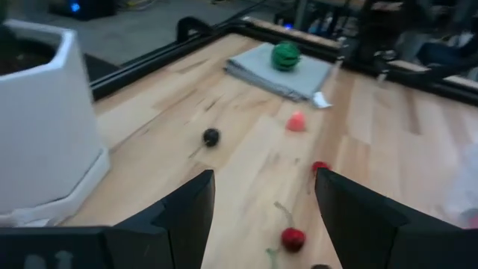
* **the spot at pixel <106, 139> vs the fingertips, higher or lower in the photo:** Higher
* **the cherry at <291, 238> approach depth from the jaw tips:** 0.086 m
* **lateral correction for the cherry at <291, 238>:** Right
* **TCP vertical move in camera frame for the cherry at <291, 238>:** Down
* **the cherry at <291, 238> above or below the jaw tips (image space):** Below
